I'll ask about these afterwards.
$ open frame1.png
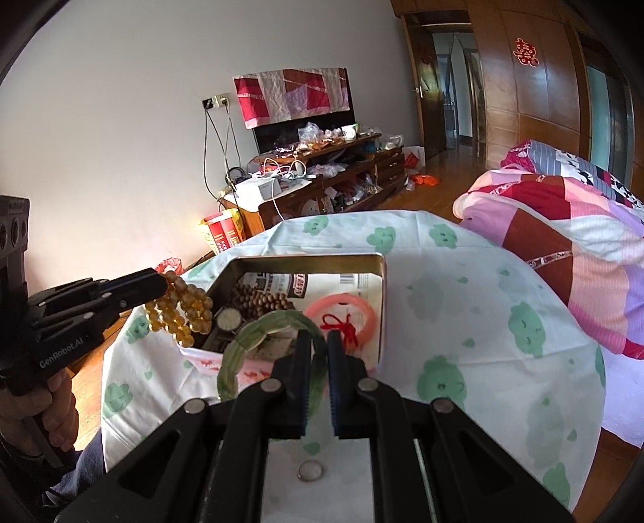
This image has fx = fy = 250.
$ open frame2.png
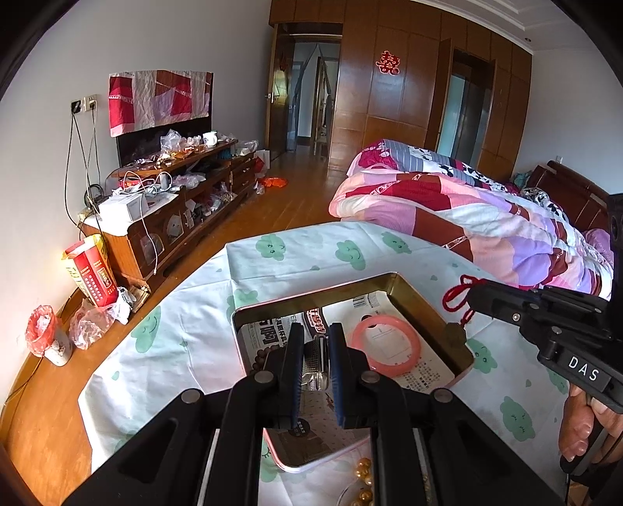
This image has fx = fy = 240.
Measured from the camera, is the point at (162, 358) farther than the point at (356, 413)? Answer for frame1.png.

Yep.

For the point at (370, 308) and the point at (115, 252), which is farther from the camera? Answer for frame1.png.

The point at (115, 252).

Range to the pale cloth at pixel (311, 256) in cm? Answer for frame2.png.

35.3 centimeters.

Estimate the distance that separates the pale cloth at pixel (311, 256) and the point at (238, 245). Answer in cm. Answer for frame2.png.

11.2 centimeters.

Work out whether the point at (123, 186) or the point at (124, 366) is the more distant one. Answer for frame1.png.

The point at (123, 186).

